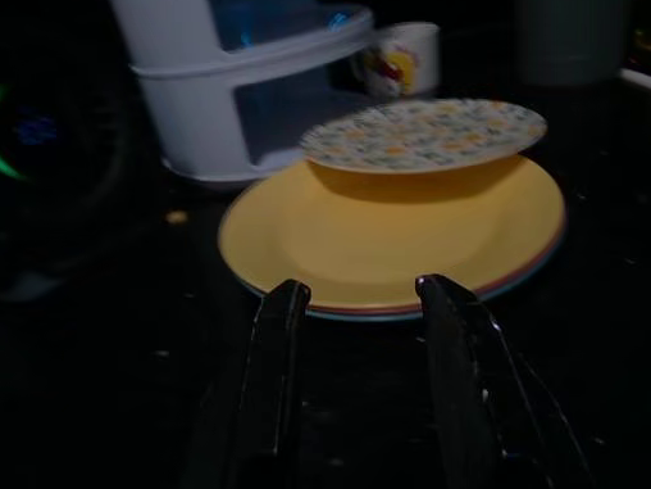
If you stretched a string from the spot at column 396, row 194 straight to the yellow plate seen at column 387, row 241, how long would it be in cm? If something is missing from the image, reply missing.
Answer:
Somewhere around 5.7 centimeters.
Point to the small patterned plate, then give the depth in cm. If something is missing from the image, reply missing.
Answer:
column 427, row 134, 43.2 centimeters
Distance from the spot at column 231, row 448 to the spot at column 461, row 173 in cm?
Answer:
33.0 centimeters
